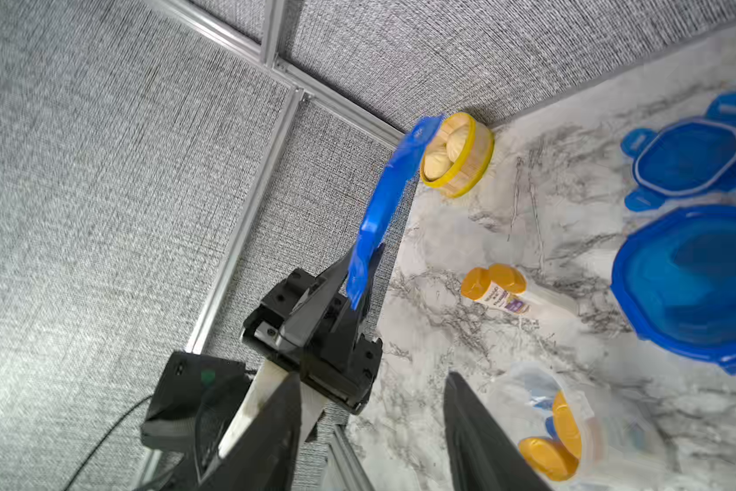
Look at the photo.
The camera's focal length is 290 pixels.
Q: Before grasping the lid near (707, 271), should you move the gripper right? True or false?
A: True.
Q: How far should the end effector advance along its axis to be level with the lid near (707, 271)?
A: ~0.085 m.
